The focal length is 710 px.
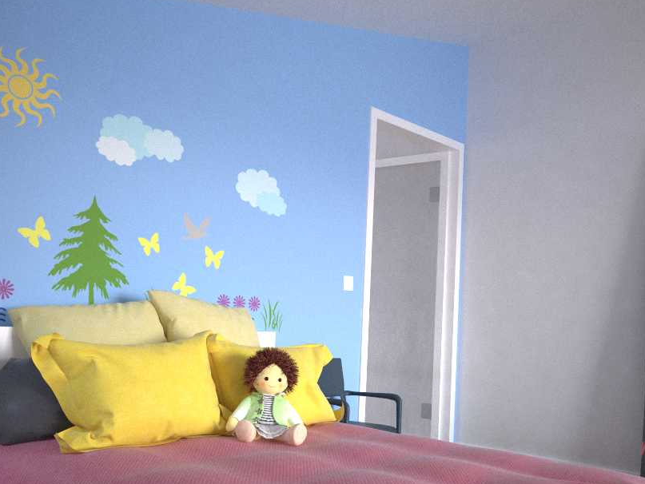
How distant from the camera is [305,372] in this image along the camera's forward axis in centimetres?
267

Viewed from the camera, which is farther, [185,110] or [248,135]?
[248,135]

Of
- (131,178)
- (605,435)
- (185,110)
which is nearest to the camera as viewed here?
(131,178)

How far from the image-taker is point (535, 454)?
172 inches

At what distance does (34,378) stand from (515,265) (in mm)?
3221

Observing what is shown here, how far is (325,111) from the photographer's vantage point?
3892 mm

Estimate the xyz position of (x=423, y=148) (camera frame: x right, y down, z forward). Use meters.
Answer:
(0.73, -0.68, 5.21)

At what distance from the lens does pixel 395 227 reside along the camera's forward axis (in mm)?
5128

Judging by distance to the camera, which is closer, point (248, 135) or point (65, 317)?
point (65, 317)

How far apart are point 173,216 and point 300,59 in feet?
3.90

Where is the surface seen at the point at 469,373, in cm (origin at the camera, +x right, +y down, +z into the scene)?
(100, 89, 474)

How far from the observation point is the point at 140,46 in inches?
119

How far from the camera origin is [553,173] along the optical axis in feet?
14.8

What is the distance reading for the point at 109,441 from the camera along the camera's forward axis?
208 cm

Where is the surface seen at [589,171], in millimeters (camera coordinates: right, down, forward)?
(1632, -430, 4352)

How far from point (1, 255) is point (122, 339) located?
0.54m

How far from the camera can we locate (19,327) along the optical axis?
2.46 m

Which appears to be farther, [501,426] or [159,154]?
[501,426]

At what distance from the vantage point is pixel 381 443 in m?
2.39

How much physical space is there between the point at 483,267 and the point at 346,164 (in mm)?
1359

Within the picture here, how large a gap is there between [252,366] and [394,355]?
275 cm

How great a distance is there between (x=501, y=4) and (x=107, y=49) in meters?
2.16

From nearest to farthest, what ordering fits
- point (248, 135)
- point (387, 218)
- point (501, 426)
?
point (248, 135) → point (501, 426) → point (387, 218)
